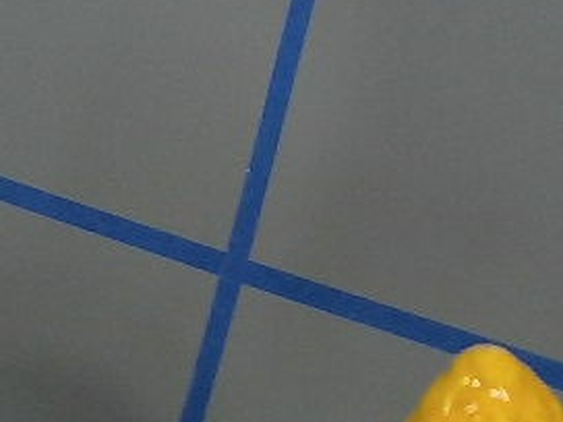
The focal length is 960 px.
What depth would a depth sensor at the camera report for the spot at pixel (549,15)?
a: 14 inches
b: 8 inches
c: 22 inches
a

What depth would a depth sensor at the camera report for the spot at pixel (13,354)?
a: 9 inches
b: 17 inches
b

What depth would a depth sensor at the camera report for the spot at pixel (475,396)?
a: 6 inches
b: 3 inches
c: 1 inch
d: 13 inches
a

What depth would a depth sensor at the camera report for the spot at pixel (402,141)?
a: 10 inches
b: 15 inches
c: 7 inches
b

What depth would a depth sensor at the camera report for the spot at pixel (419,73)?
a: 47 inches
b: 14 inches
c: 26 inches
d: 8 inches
b

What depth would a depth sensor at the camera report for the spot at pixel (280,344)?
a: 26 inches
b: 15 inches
b

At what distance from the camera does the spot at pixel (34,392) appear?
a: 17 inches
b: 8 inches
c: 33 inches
a

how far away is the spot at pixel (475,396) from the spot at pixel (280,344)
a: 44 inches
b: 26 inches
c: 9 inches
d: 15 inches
c

